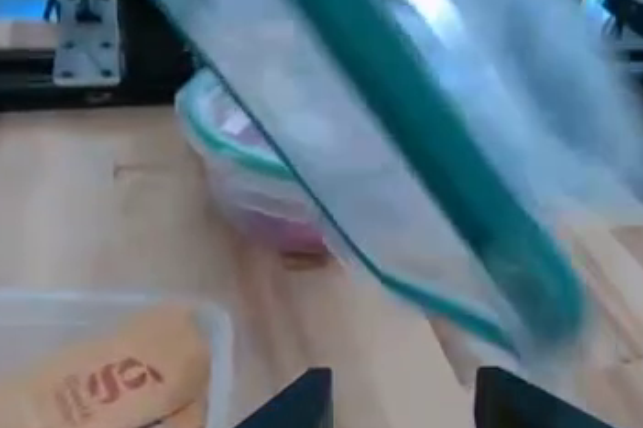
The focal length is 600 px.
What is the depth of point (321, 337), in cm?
34.8
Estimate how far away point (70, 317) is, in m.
0.29
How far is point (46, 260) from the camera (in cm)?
35.6
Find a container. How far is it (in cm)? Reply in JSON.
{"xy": [264, 202], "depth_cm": 34.6}
